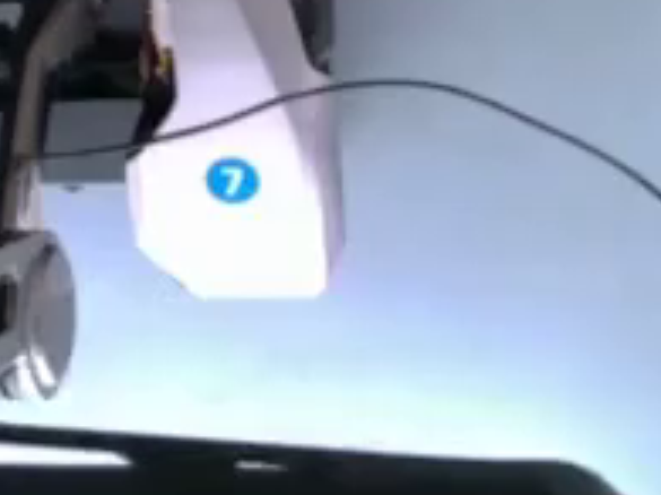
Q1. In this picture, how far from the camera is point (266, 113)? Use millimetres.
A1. About 1088 millimetres.

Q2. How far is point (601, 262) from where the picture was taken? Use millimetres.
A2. About 1303 millimetres.

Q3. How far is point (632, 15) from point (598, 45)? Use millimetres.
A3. About 45 millimetres.

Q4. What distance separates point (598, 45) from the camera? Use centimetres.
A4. About 115.5 centimetres.

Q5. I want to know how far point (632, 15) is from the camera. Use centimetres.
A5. About 113.6 centimetres.

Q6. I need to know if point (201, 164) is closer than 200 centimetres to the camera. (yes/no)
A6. Yes.

